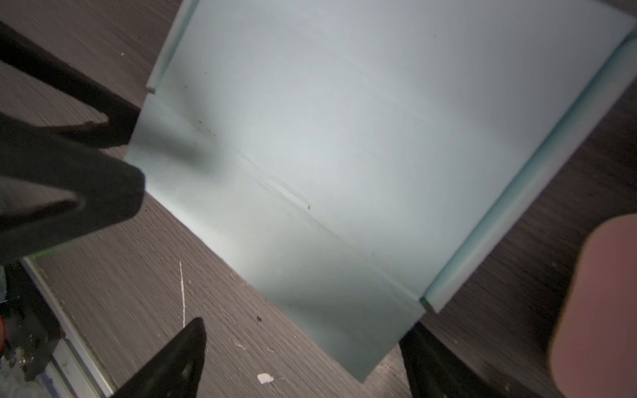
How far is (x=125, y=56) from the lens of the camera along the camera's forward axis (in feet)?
0.609

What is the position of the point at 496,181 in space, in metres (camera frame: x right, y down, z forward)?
(0.064, -0.006, 0.074)

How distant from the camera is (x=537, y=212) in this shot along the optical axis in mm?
103

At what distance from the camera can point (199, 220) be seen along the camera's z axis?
10.2 cm

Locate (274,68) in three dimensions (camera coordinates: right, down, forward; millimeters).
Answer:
(-12, -51, 92)

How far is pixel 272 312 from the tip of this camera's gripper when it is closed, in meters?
0.057

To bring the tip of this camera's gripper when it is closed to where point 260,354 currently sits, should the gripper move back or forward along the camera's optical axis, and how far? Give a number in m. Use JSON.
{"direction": "forward", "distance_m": 0.053}

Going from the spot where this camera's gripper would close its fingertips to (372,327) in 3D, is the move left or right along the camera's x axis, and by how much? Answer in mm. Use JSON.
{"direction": "right", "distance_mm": 27}

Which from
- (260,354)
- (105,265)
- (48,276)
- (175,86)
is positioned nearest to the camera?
(175,86)

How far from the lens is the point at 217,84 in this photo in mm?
98

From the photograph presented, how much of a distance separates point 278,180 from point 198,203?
0.129 feet

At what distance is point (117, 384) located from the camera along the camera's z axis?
0.627 ft

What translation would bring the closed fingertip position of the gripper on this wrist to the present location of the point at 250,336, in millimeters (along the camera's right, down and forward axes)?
(-35, 35, 56)

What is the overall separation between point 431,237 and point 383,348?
0.043 meters

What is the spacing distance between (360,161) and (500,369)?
0.391 feet

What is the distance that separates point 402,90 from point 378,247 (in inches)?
2.13

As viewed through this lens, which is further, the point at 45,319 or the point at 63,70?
the point at 45,319

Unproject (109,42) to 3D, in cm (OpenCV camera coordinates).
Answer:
(-16.6, -12.8, 19.1)

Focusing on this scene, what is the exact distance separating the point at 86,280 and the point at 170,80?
0.680 feet

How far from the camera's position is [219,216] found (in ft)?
0.324

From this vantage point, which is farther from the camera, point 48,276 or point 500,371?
point 48,276

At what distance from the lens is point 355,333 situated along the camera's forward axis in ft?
0.283

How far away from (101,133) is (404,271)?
0.150 m

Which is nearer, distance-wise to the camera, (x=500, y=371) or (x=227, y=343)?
(x=500, y=371)

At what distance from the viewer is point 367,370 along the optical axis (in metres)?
0.087

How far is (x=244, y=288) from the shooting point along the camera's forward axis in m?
0.151

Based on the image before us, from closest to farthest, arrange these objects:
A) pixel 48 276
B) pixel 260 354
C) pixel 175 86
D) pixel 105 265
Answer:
1. pixel 175 86
2. pixel 260 354
3. pixel 105 265
4. pixel 48 276
